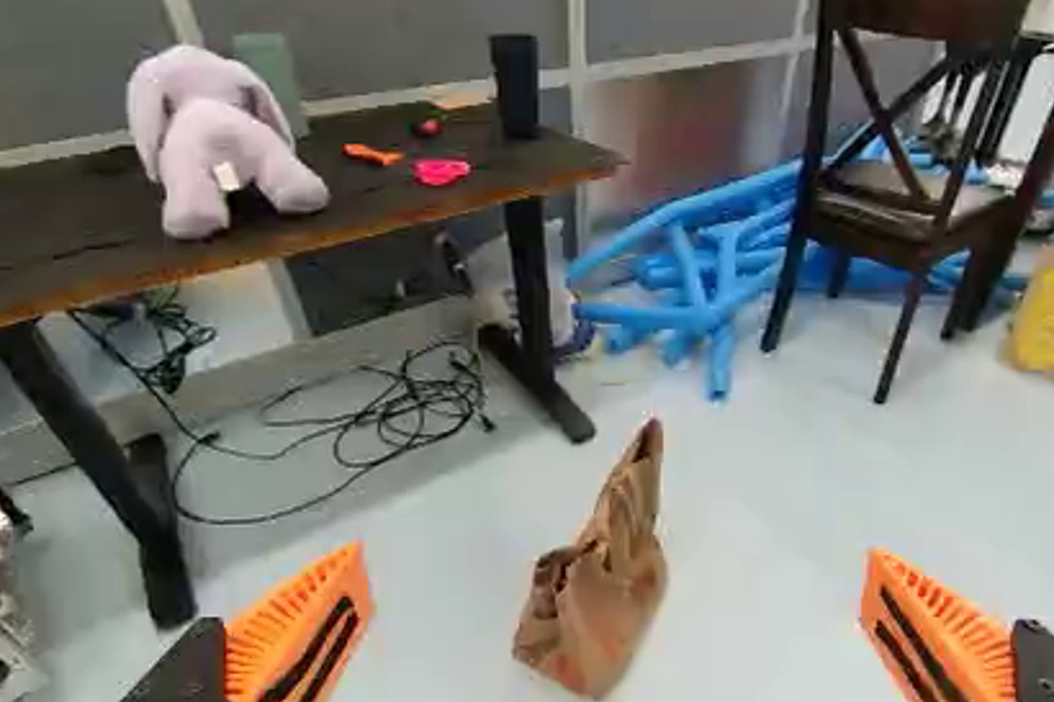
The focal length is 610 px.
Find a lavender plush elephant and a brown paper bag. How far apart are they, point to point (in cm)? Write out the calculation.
Lavender plush elephant: pixel (224, 142), depth ~ 84.1 cm
Brown paper bag: pixel (595, 600), depth ~ 92.5 cm
Offset in the image plane ~ 83.1 cm
Depth offset = 92.5 - 84.1 = 8.4 cm
Straight-line distance = sqrt(offset in the image plane**2 + depth offset**2) = sqrt(83.1**2 + 8.4**2) = 83.5 cm
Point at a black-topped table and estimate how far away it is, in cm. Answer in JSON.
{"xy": [3, 271], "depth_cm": 78.8}
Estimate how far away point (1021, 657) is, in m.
0.126
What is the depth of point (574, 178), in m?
1.067
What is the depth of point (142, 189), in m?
0.990
